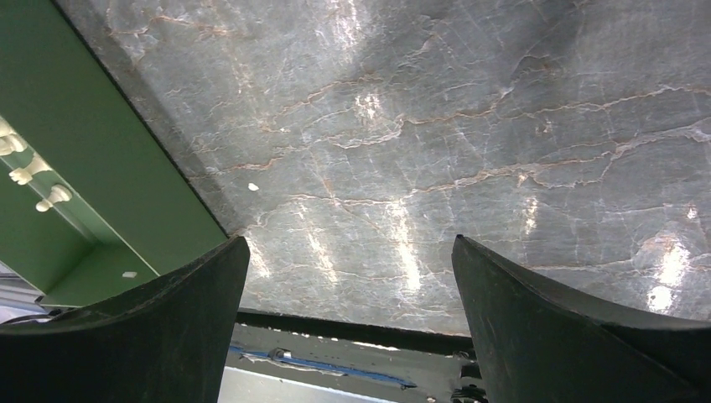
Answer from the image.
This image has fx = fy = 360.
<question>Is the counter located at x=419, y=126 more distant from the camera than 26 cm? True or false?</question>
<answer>False.</answer>
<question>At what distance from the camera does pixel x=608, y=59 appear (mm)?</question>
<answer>Estimated at 131 mm.</answer>
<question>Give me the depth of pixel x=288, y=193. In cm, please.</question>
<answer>Maybe 22.8 cm.</answer>
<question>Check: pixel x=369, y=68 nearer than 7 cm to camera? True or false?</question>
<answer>False.</answer>
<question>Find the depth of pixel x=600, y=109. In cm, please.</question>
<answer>Roughly 14.3 cm.</answer>
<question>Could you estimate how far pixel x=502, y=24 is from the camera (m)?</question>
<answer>Its depth is about 0.133 m.</answer>
